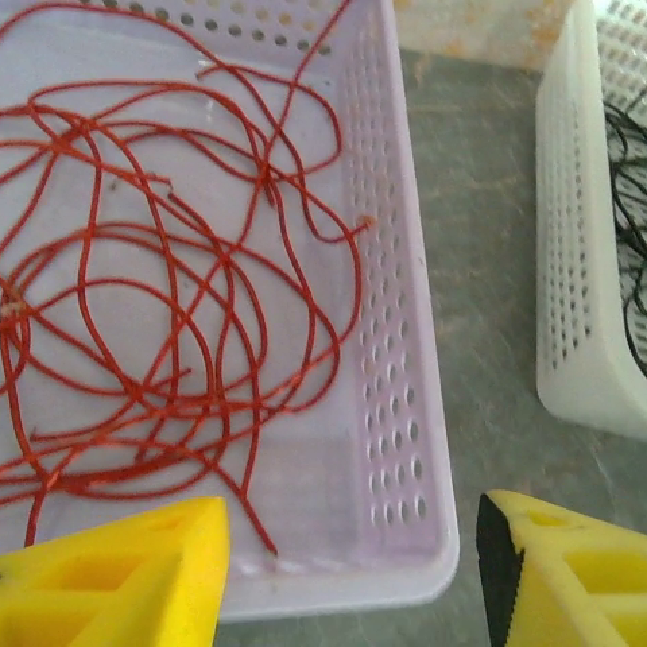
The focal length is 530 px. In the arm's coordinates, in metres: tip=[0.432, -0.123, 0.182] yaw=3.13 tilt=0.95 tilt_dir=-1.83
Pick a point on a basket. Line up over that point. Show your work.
Basket: pixel (351, 492)
Spot straight below the gripper: (234, 560)
Error right in the picture ≈ 0.054 m
Error up in the picture ≈ 0.032 m
Picture right, in the arm's axes = (cos(yaw), sin(yaw)) = (cos(3.13), sin(3.13)) = (-1.000, 0.012)
Picture up, in the arm's axes = (-sin(yaw), cos(yaw)) = (-0.012, -1.000)
Move = error right · picture right + error up · picture up = 0.054 · (-1.000, 0.012) + 0.032 · (-0.012, -1.000) = (-0.054, -0.031) m
Goal = tip + move = (0.432, -0.123) + (-0.054, -0.031) = (0.378, -0.154) m
Length of the move = √((-0.054)² + (-0.031)²) = 0.062 m
Lined up before moving (within 0.02 m)? 0.062 ≥ 0.02, so no
